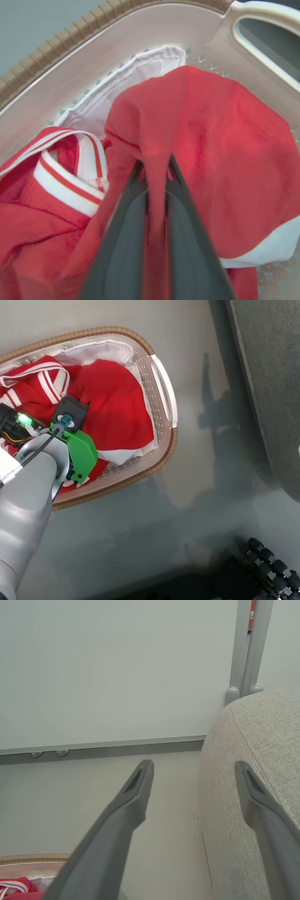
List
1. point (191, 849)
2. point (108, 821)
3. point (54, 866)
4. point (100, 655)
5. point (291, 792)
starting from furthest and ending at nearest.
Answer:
point (100, 655) > point (191, 849) > point (54, 866) > point (291, 792) > point (108, 821)

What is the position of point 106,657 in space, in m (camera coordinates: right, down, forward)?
(-0.104, -0.230, 0.548)

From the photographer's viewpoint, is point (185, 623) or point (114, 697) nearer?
point (185, 623)

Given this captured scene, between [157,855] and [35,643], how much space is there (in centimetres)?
57.9

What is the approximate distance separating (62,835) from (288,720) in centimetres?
57.1

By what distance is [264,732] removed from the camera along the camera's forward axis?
0.696 feet

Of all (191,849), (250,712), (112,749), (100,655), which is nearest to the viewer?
(250,712)

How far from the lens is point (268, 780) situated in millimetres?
171

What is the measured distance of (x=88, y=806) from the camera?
0.61 m

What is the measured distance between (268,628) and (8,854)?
2.783 ft

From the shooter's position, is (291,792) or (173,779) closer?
(291,792)

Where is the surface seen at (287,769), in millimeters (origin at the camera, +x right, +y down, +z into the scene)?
(125, 17, 165)

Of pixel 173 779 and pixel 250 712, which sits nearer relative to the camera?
pixel 250 712

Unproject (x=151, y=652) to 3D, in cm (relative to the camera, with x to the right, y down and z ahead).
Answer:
(0.6, -24.4, 53.0)

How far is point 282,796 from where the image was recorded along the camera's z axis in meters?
0.15

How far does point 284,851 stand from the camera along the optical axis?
53 mm

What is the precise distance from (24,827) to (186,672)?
0.61 metres

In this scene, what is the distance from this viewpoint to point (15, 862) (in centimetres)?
35.4

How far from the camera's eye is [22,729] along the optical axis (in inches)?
27.19

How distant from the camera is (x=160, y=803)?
22.71 inches

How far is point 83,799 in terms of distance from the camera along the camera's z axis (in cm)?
63.6

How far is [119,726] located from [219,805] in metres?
0.49

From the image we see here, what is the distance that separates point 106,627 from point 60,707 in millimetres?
256
